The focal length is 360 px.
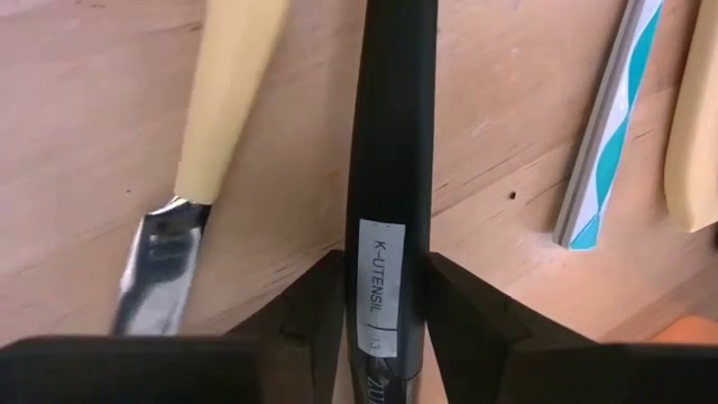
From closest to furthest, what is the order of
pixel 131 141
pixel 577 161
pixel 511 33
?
1. pixel 131 141
2. pixel 511 33
3. pixel 577 161

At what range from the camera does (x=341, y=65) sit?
0.098 m

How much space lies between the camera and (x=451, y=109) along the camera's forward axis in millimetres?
113

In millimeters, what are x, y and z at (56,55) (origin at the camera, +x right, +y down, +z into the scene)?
(-65, -32, 78)

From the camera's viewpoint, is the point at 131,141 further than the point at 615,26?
No

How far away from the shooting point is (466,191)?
12.5 cm

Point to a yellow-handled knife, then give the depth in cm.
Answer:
[230,102], 8.6 cm

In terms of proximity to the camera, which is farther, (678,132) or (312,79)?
(678,132)

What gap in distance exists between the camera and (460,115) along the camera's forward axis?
11.5 cm

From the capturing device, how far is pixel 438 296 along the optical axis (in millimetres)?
90

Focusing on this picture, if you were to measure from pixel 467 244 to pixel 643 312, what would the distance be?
128 millimetres

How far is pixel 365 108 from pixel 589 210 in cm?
9.5

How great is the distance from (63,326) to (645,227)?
0.731 feet

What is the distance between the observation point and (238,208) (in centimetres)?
10.1

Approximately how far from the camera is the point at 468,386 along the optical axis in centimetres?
7.4

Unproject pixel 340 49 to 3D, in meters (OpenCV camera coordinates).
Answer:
(-0.004, -0.041, 0.097)

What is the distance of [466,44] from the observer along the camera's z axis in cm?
10.8

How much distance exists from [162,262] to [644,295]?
0.217 m
